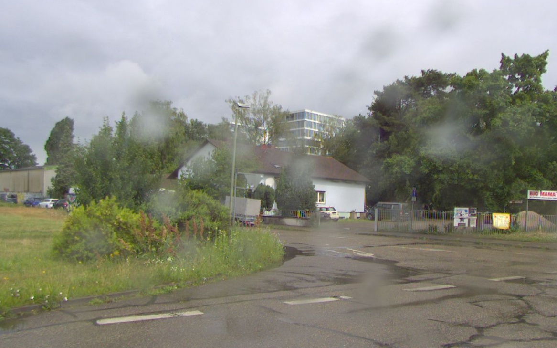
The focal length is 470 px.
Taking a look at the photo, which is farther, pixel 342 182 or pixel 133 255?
pixel 342 182

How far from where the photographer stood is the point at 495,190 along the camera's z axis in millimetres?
26551

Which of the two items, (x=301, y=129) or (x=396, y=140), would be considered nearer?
(x=301, y=129)

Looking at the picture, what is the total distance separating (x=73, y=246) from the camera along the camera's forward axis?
31.7 feet

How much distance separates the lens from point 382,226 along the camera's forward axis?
29.4m

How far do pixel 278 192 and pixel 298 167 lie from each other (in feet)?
7.56

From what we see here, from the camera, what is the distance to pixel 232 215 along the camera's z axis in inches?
749

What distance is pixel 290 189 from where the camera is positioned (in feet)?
113

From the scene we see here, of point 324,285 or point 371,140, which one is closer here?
point 324,285

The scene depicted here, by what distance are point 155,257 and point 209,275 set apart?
4.51 ft

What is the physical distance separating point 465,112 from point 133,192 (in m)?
19.4

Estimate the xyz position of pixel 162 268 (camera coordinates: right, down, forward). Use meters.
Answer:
(-2.29, 1.80, 9.08)

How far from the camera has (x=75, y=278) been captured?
7743mm

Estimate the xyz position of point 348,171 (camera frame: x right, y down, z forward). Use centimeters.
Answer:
(848, -20, 5826)

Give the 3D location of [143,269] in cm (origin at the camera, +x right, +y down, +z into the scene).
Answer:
(-258, 176, 879)

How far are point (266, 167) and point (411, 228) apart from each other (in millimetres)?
20756

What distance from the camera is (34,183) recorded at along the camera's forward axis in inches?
3068

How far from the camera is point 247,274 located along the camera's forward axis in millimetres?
11925

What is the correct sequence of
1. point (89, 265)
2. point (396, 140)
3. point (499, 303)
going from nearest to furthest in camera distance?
point (499, 303) < point (89, 265) < point (396, 140)

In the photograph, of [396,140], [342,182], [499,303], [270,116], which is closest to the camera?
[499,303]

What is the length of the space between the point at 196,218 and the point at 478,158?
18.0 meters

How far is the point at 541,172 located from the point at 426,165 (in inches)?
368

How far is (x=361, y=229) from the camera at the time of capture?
27.9m
